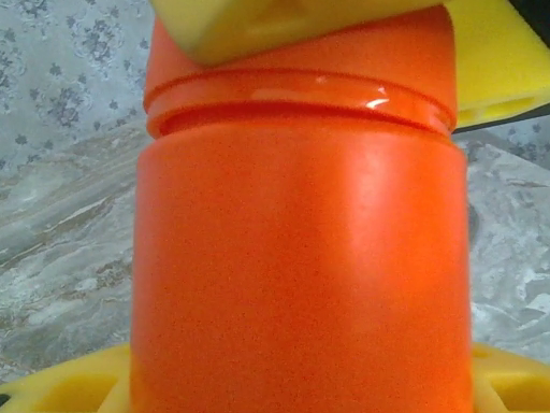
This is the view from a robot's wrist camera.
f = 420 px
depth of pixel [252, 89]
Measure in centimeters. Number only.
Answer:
5.2
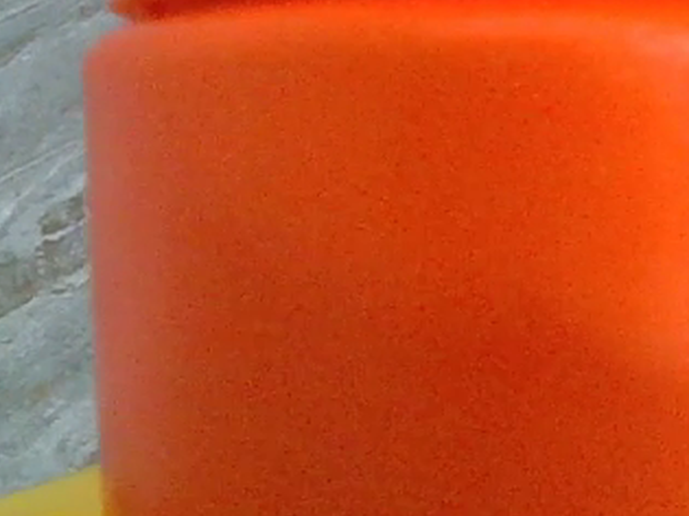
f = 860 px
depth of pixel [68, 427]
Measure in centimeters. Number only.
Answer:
35.4
